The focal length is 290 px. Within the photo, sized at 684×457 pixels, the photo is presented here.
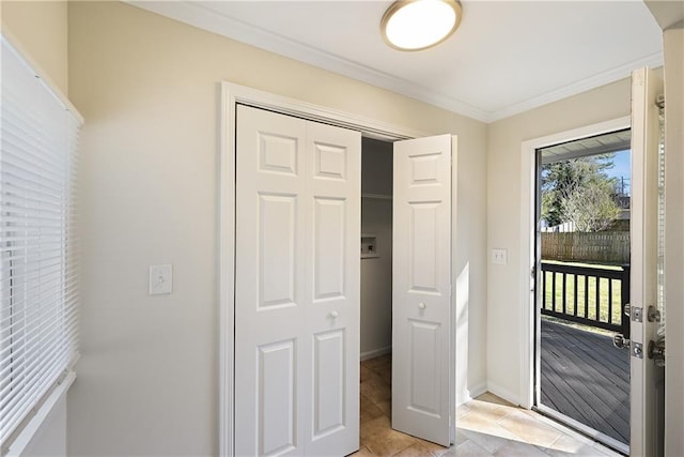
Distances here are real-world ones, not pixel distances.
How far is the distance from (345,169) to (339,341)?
108 cm

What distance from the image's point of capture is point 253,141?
1.53m

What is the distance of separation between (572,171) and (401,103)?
146cm

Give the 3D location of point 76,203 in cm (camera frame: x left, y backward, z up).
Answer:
(106, -118, 10)

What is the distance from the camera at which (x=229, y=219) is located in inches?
57.4

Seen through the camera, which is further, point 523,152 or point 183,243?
point 523,152

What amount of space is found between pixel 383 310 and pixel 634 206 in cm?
273

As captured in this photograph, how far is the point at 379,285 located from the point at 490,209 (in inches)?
59.5

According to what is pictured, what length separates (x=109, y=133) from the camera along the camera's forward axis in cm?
123

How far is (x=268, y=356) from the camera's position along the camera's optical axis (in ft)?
5.21

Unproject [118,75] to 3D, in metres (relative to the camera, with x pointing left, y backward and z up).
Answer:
(0.95, -1.25, 0.65)

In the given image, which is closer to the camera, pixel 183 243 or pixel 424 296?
pixel 183 243

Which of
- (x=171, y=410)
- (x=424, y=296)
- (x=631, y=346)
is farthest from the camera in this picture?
(x=424, y=296)

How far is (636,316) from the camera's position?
1.10 meters

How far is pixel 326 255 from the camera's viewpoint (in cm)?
178

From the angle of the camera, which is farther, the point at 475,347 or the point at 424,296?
the point at 475,347

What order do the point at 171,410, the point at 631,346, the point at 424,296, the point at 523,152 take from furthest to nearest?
the point at 523,152 → the point at 424,296 → the point at 171,410 → the point at 631,346

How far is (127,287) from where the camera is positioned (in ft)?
4.16

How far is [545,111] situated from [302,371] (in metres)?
2.56

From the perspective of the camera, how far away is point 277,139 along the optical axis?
1604mm

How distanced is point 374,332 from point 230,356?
90.2 inches

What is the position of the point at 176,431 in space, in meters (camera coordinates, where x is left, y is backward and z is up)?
(0.76, -1.36, -0.94)

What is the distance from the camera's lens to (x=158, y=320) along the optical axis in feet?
4.34
